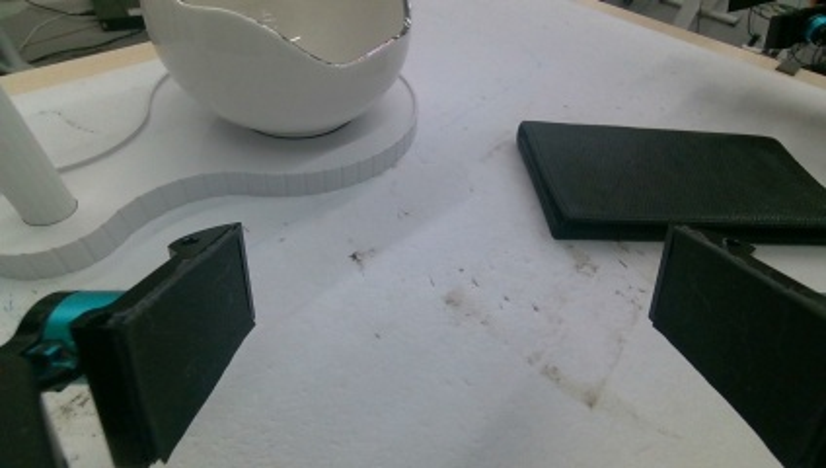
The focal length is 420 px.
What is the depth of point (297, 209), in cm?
22.3
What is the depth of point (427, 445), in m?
0.15
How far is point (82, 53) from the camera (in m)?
1.60
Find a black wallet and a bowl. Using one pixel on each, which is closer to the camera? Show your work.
Black wallet: pixel (626, 180), depth ≈ 24.6 cm
Bowl: pixel (287, 63), depth ≈ 18.5 cm
Comparison: 18.5 < 24.6
Closer: bowl
